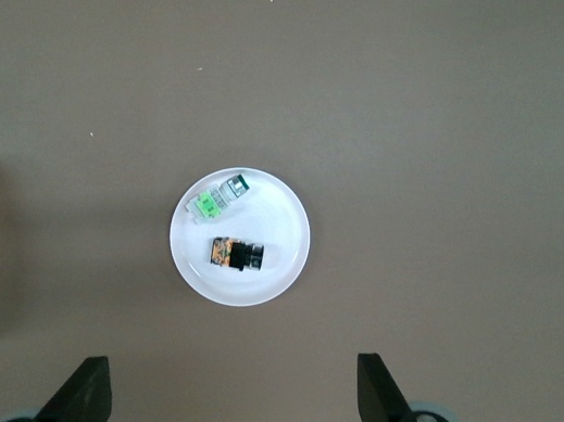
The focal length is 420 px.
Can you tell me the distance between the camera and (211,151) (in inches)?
21.88

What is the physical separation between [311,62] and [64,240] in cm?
40.7

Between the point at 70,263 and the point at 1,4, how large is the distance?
34.9 centimetres

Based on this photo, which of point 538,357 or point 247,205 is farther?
point 538,357

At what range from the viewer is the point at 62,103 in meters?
0.537

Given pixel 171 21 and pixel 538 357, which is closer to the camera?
pixel 171 21

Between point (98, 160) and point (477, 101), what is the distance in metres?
0.512

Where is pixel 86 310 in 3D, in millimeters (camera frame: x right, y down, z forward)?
(-270, 138, 564)

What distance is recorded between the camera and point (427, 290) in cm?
59.0

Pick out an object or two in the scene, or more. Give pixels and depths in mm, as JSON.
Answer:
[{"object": "orange switch", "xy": [238, 255], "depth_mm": 542}, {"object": "plate", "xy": [280, 267], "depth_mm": 570}]

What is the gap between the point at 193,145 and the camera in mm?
554

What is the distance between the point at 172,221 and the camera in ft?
1.788

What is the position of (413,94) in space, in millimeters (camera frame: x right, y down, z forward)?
(174, -154, 565)

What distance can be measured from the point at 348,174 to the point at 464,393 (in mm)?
356

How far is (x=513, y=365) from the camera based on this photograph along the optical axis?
23.95 inches

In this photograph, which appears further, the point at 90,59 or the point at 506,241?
the point at 506,241

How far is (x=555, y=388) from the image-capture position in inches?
24.23

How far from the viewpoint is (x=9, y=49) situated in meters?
0.527
